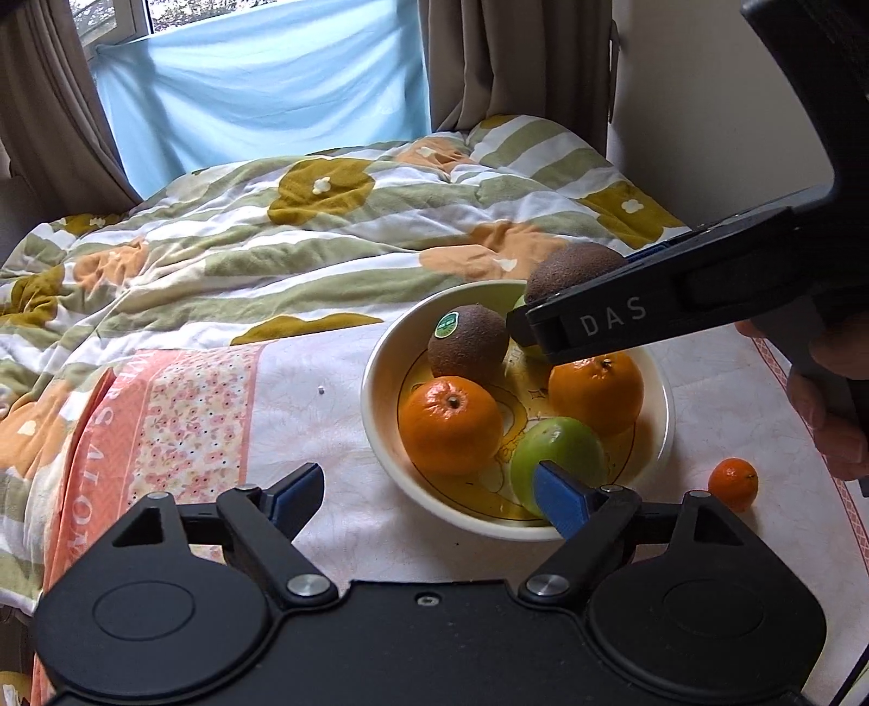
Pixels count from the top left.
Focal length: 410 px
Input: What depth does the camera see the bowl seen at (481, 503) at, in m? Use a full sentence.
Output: The bowl seen at (481, 503) lies at roughly 0.221 m from the camera.
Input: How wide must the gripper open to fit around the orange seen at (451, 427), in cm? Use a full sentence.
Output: The estimated width of the orange seen at (451, 427) is 5.6 cm.
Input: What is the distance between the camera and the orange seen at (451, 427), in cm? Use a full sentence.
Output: Looking through the camera, the orange seen at (451, 427) is about 20.8 cm away.
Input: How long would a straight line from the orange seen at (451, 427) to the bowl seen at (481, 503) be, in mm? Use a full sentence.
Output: The straight-line distance between the orange seen at (451, 427) and the bowl seen at (481, 503) is 51 mm.
